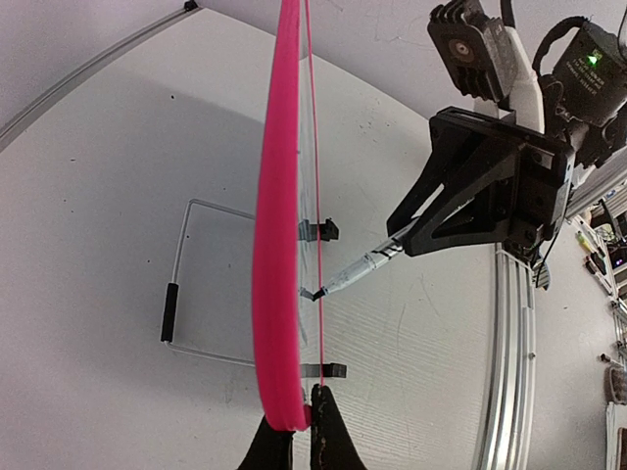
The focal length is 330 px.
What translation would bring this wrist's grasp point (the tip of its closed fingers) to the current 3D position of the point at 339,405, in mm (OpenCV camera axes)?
(34, 124, 206)

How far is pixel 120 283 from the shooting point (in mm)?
281

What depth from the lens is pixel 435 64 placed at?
568 millimetres

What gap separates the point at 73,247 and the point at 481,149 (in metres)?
0.354

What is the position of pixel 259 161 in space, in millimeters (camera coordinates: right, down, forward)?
(-59, -86, 416)

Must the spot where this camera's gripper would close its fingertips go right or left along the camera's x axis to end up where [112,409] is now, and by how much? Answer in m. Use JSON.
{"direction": "left", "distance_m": 0.166}

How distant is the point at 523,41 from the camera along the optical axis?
466mm

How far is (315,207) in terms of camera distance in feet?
1.348

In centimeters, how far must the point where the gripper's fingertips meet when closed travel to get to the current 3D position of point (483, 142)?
16.4

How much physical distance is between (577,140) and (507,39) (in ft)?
0.416

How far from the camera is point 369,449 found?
0.931 ft

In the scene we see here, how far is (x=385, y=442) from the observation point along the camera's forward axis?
0.292 meters

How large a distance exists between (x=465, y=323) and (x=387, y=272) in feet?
0.460

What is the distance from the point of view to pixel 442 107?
2.085 ft

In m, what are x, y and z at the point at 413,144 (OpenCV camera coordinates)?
(0.195, -0.152, 0.566)

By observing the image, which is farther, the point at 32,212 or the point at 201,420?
the point at 32,212

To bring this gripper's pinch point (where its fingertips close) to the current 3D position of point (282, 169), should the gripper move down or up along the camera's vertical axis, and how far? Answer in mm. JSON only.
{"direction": "up", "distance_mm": 61}

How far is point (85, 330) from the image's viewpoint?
0.248m

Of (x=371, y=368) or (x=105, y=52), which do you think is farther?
(x=105, y=52)

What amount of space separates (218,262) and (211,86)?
28.5cm

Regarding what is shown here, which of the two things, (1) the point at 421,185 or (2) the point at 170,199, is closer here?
(1) the point at 421,185

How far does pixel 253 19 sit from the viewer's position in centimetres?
61.2

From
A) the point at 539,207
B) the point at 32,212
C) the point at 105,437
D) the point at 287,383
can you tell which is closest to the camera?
the point at 287,383

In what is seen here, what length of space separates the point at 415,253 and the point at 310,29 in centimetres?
60.4

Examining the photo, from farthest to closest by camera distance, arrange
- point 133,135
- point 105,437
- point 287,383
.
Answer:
point 133,135, point 105,437, point 287,383

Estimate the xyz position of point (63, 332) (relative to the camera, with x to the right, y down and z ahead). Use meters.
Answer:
(-0.219, 0.093, 0.237)

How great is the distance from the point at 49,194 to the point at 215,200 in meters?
0.194
